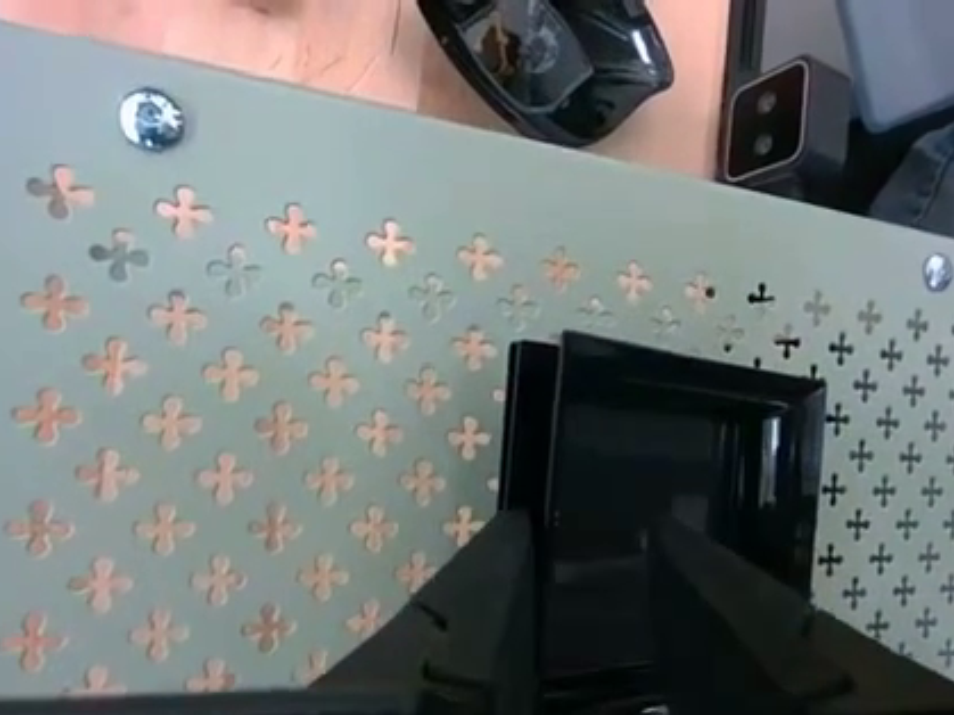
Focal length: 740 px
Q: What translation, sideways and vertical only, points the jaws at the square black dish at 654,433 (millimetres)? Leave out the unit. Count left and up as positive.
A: [-11, +8]
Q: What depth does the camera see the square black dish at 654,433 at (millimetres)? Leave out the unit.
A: 131
